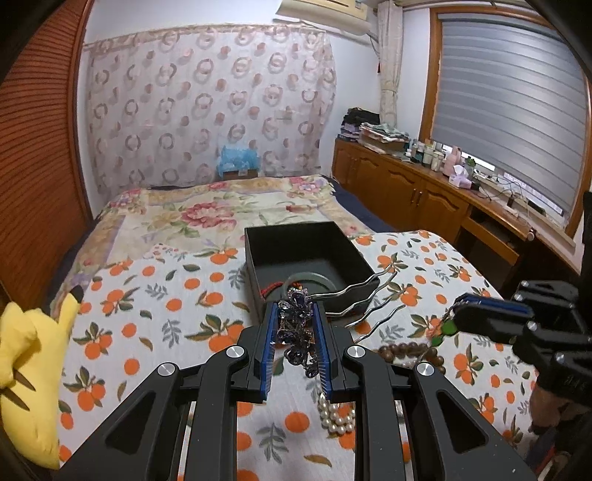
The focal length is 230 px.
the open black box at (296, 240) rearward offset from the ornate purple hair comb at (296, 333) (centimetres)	19.8
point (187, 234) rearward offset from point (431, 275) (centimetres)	52.9
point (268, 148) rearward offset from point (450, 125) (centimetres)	59.9
